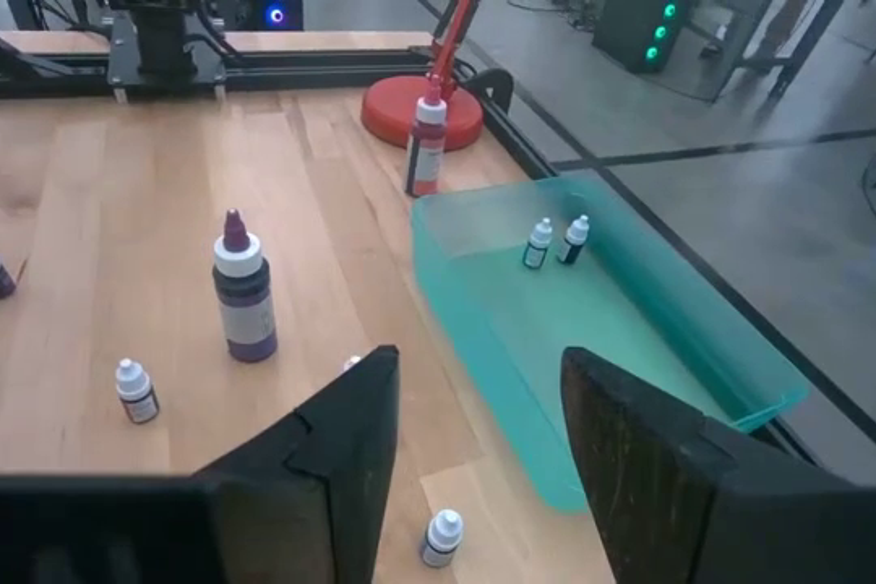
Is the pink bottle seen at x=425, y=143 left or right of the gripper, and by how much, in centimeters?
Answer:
Something like 1.1 cm to the left.
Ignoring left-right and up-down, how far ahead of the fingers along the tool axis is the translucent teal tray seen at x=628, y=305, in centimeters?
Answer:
33.3 cm along the approach axis.
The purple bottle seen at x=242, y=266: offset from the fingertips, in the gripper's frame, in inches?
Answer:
The hand-frame displacement from the fingertips to the purple bottle seen at x=242, y=266 is 4.7 in to the left, 1.6 in down and 8.0 in forward.
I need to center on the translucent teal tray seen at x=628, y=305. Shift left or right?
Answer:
For the translucent teal tray seen at x=628, y=305, it's right.
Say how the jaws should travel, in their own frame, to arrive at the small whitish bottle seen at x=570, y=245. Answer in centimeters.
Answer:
In the end effector's own frame, reaching the small whitish bottle seen at x=570, y=245 takes a move of 11.9 cm to the right, 7.5 cm down and 36.8 cm forward.
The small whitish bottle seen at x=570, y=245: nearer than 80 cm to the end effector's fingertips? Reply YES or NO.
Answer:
YES
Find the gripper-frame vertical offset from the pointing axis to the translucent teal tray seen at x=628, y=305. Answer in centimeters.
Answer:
The gripper's vertical error to the translucent teal tray seen at x=628, y=305, expressed in its own frame, is 11.9 cm down.
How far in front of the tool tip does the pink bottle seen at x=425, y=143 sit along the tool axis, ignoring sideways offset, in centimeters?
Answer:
Looks like 41.8 cm.
